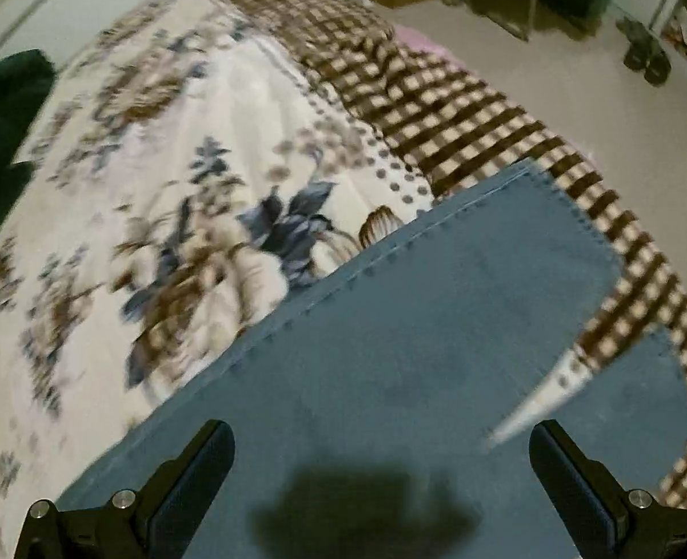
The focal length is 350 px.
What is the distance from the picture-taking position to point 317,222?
0.30 m

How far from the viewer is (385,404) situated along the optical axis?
0.24m

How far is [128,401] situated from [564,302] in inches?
15.72

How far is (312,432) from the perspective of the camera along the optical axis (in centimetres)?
24.3

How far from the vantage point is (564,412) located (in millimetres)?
222

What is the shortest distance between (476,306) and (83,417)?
0.40m

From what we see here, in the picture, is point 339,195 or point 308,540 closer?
point 308,540

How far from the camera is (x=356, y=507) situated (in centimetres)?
22.2

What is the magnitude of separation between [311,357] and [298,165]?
17.8 centimetres

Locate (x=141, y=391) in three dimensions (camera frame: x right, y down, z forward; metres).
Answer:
(-0.191, 0.096, 0.277)

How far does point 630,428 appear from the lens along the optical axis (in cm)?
20.7

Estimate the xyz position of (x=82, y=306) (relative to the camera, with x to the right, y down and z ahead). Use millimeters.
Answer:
(-302, 20, 323)

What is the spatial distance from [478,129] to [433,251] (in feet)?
0.51

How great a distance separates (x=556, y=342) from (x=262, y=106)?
0.38 meters

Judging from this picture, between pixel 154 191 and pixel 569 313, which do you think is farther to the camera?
pixel 154 191

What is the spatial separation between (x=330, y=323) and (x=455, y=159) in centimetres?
19.2

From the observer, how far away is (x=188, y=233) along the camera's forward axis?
31.9cm

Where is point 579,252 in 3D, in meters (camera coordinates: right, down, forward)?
(0.205, -0.030, 0.258)

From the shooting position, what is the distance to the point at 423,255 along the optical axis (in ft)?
0.90

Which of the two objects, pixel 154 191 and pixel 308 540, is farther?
pixel 154 191

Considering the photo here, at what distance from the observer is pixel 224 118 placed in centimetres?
36.4
